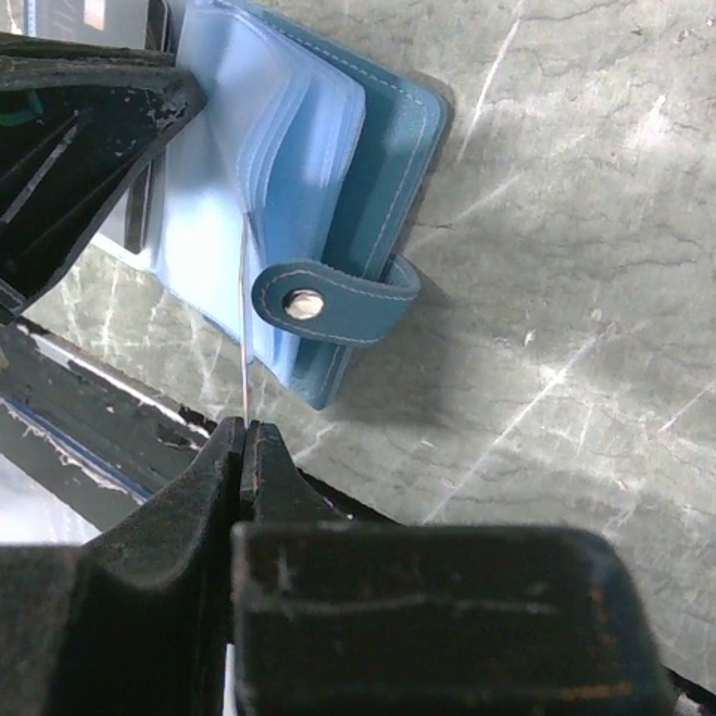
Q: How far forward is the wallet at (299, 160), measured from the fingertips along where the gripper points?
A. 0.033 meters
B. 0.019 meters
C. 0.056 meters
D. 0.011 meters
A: C. 0.056 meters
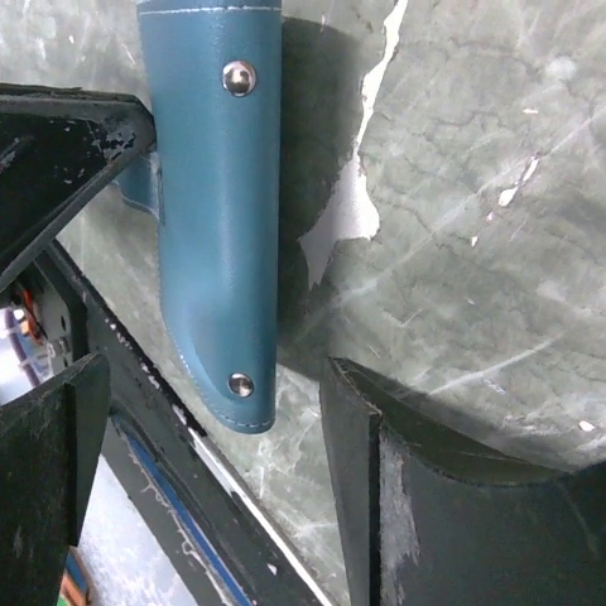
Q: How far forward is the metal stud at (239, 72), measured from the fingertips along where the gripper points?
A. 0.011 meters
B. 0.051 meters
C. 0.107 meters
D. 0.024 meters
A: D. 0.024 meters
